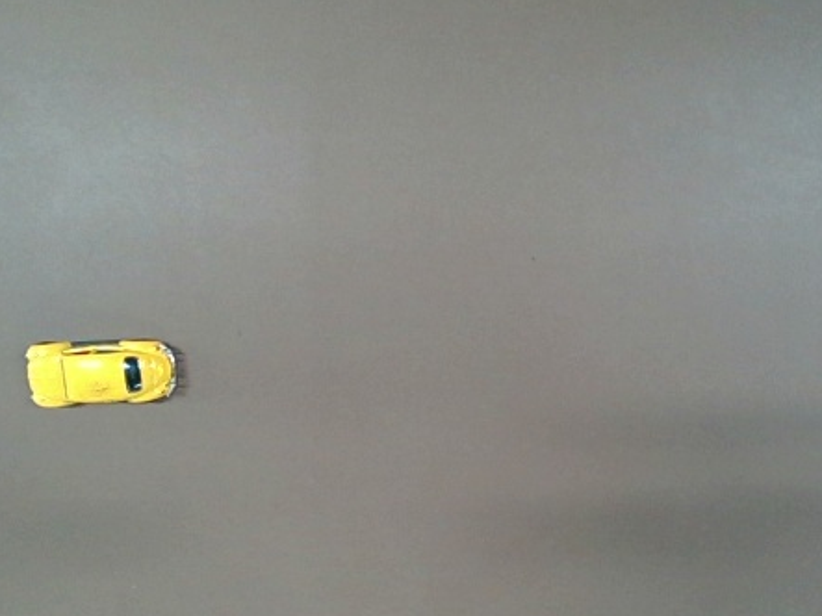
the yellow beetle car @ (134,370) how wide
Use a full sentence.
From the image, the width of the yellow beetle car @ (134,370) is estimated at 4 cm.
